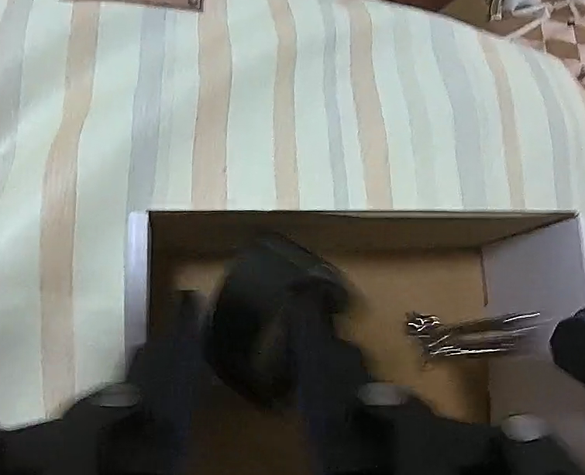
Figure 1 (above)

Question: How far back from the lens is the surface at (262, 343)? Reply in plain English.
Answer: Its depth is about 0.133 m.

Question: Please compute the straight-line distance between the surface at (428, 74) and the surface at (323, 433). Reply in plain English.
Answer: Looks like 0.223 m.

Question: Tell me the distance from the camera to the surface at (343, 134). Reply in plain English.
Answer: 0.227 m.

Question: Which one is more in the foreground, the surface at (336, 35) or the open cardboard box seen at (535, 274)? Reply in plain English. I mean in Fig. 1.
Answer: It's the open cardboard box seen at (535, 274).

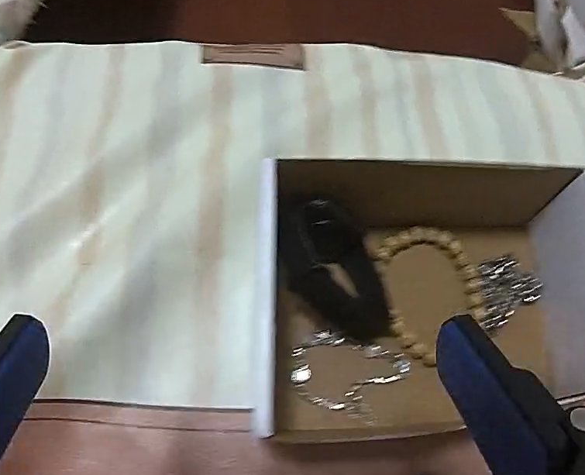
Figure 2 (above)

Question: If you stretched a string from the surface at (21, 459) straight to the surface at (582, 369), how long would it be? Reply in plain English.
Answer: They're about 0.298 m apart.

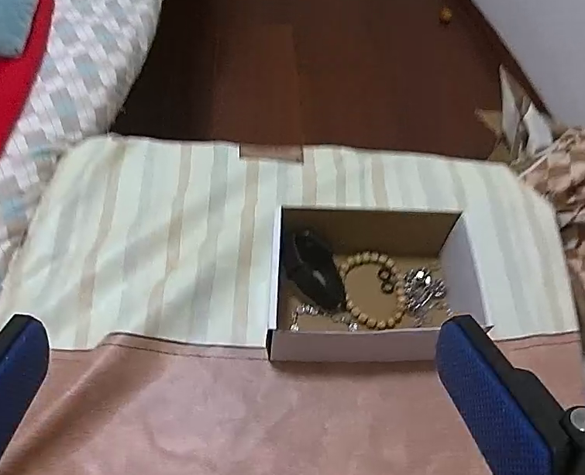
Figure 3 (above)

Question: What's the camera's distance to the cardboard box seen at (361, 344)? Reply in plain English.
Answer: It's about 0.370 m away.

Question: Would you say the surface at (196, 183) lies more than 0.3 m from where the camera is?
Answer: yep

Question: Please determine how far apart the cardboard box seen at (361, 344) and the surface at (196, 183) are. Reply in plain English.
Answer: Straight line: 0.254 m.

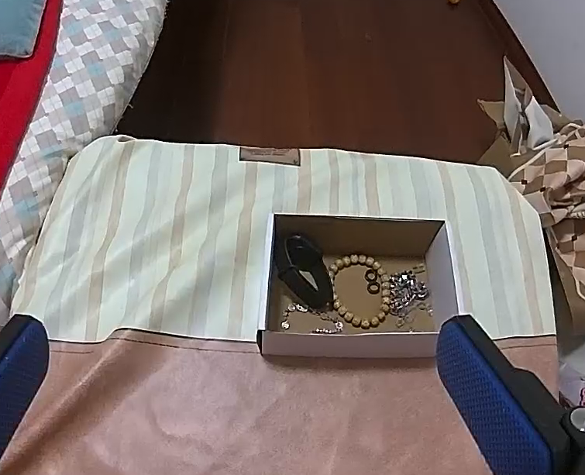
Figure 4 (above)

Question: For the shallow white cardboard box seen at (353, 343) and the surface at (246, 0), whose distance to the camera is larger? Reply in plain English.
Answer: The surface at (246, 0) is more distant.

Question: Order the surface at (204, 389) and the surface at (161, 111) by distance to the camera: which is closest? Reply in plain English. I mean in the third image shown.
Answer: The surface at (204, 389) is nearer the lens.

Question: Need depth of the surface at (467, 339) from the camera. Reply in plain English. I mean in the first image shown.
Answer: Approximately 0.215 m.

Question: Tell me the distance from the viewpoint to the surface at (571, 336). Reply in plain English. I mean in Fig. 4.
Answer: Looks like 0.805 m.

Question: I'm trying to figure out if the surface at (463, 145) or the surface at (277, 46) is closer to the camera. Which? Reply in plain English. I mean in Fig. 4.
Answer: The nearer one is the surface at (463, 145).

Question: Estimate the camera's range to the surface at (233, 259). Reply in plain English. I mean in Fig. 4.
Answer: Close to 0.490 m.

